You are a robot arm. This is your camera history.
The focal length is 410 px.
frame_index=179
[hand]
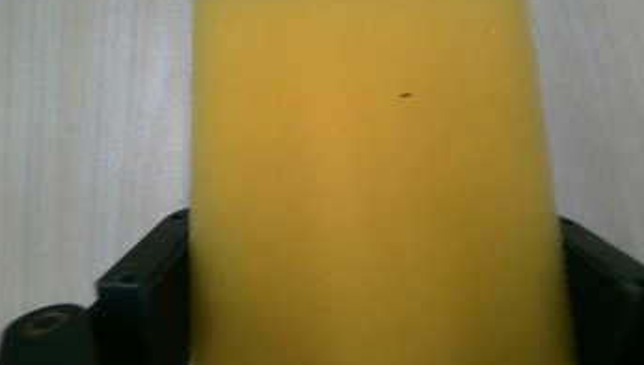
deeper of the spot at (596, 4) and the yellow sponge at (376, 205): spot at (596, 4)
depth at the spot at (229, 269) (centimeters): 6.7
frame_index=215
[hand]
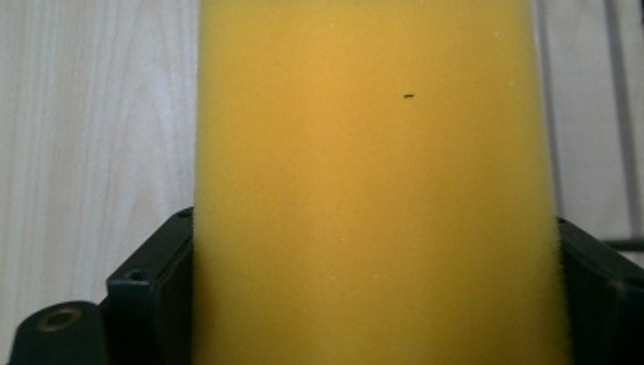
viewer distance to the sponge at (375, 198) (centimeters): 6.7
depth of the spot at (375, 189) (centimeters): 6.7
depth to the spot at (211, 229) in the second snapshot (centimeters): 7.0
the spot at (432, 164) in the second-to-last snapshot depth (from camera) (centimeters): 6.8
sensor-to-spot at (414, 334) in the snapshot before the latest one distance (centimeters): 6.4
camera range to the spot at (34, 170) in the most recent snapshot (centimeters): 15.2
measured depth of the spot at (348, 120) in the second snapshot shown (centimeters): 6.9
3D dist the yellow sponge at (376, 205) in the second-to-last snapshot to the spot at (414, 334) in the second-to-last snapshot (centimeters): 2.1
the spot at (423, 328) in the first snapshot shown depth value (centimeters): 6.4
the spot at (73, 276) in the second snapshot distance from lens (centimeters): 14.6
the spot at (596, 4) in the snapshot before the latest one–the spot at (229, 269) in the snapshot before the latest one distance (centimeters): 12.7
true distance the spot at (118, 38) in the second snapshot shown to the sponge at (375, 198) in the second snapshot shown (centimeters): 14.2
